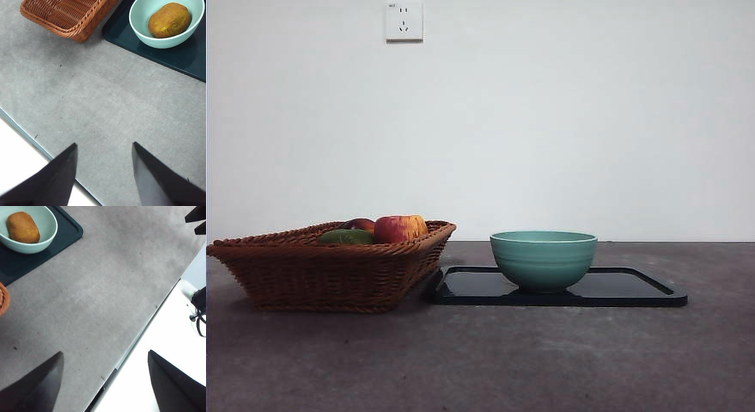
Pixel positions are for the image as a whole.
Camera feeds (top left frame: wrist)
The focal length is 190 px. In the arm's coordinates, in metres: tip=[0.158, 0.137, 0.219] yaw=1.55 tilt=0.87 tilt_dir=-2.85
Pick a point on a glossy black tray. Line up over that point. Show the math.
Glossy black tray: pixel (203, 56)
Going straight down, the gripper lands at: (146, 175)
Offset right in the picture: about 0.113 m
Offset up in the picture: about 0.189 m
Picture right, in the arm's axes = (cos(yaw), sin(yaw)) = (cos(1.55), sin(1.55)) = (0.021, 1.000)
Picture up, in the arm's axes = (-sin(yaw), cos(yaw)) = (-1.000, 0.021)
Move = offset right * picture right + offset up * picture up = 0.113 * (0.021, 1.000) + 0.189 * (-1.000, 0.021) = (-0.187, 0.117) m
New position = tip + move = (0.158, 0.137) + (-0.187, 0.117) = (-0.029, 0.254) m
Distance to move = sqrt((-0.187)^2 + 0.117^2) = 0.221 m
Lined up before moving (within 0.02 m)? 0.221 >= 0.02, so no
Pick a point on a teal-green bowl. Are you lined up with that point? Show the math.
Teal-green bowl: pixel (143, 26)
Going straight down, the gripper lands at: (146, 175)
Offset right in the picture: about 0.021 m
Offset up in the picture: about 0.263 m
Picture right, in the arm's axes = (cos(yaw), sin(yaw)) = (cos(1.55), sin(1.55)) = (0.021, 1.000)
Picture up, in the arm's axes = (-sin(yaw), cos(yaw)) = (-1.000, 0.021)
Move = offset right * picture right + offset up * picture up = 0.021 * (0.021, 1.000) + 0.263 * (-1.000, 0.021) = (-0.263, 0.027) m
New position = tip + move = (0.158, 0.137) + (-0.263, 0.027) = (-0.105, 0.164) m
Distance to move = sqrt((-0.263)^2 + 0.027^2) = 0.264 m
Lined up (within 0.02 m)? 0.264 >= 0.02, so no
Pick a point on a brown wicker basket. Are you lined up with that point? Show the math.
Brown wicker basket: pixel (66, 14)
Going straight down, the gripper lands at: (146, 175)
Offset right in the picture: about -0.154 m
Offset up in the picture: about 0.360 m
Picture right, in the arm's axes = (cos(yaw), sin(yaw)) = (cos(1.55), sin(1.55)) = (0.021, 1.000)
Picture up, in the arm's axes = (-sin(yaw), cos(yaw)) = (-1.000, 0.021)
Move = offset right * picture right + offset up * picture up = -0.154 * (0.021, 1.000) + 0.360 * (-1.000, 0.021) = (-0.363, -0.146) m
New position = tip + move = (0.158, 0.137) + (-0.363, -0.146) = (-0.205, -0.009) m
Distance to move = sqrt((-0.363)^2 + (-0.146)^2) = 0.391 m
Lined up (within 0.02 m)? 0.391 >= 0.02, so no
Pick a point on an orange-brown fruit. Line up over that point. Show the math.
Orange-brown fruit: pixel (169, 20)
Going straight down, the gripper lands at: (146, 175)
Offset right in the picture: about 0.065 m
Offset up in the picture: about 0.238 m
Picture right, in the arm's axes = (cos(yaw), sin(yaw)) = (cos(1.55), sin(1.55)) = (0.021, 1.000)
Picture up, in the arm's axes = (-sin(yaw), cos(yaw)) = (-1.000, 0.021)
Move = offset right * picture right + offset up * picture up = 0.065 * (0.021, 1.000) + 0.238 * (-1.000, 0.021) = (-0.237, 0.070) m
New position = tip + move = (0.158, 0.137) + (-0.237, 0.070) = (-0.079, 0.207) m
Distance to move = sqrt((-0.237)^2 + 0.070^2) = 0.247 m
Lined up before moving (within 0.02 m)? 0.247 >= 0.02, so no
